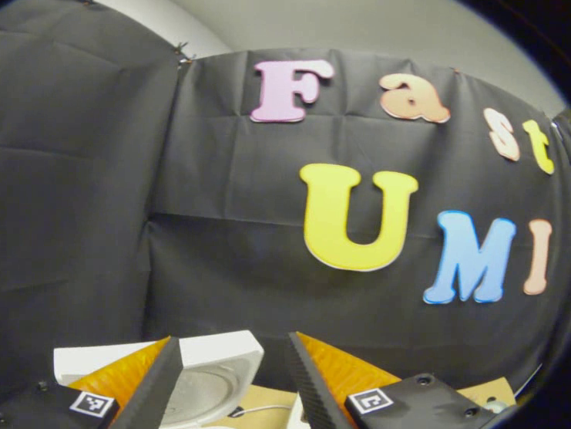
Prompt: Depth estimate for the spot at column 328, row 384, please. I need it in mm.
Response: 83 mm

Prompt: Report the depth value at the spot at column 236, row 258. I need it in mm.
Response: 732 mm

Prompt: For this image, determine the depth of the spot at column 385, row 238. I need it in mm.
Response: 696 mm

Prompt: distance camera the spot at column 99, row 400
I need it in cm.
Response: 4.3 cm

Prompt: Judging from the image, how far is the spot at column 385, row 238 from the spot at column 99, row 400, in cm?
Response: 74.9 cm

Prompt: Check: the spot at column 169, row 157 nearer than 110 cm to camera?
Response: yep

